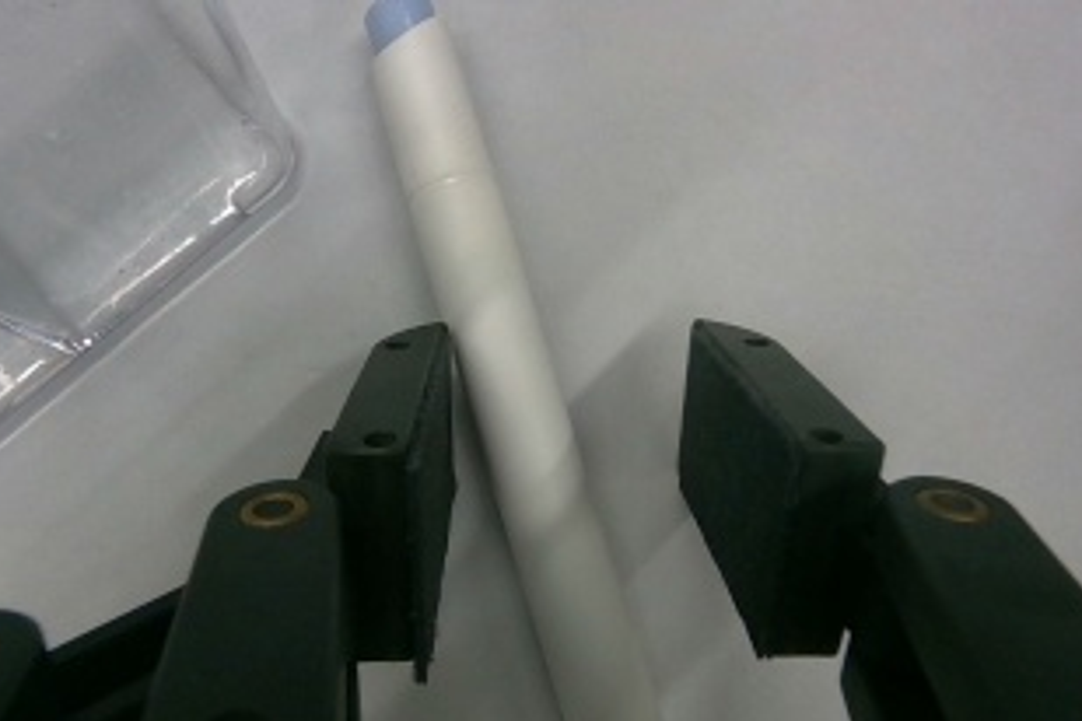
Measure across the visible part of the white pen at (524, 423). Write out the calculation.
Real size ~ 1.1 cm
Edges: (480, 437), (564, 411)
Apparent size = sqrt((564 - 480)**2 + (437 - 411)**2) = 88 px
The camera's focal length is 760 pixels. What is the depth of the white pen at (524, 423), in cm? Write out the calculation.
Depth = focal length * real size / apparent size = 760 * 1.1 / 88 = 9.5 cm
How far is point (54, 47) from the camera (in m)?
0.11
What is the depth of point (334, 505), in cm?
7.0
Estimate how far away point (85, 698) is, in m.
0.06
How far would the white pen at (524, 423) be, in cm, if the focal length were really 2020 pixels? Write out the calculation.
Depth = focal length * real size / apparent size = 2020 * 1.1 / 88 = 25.2 cm
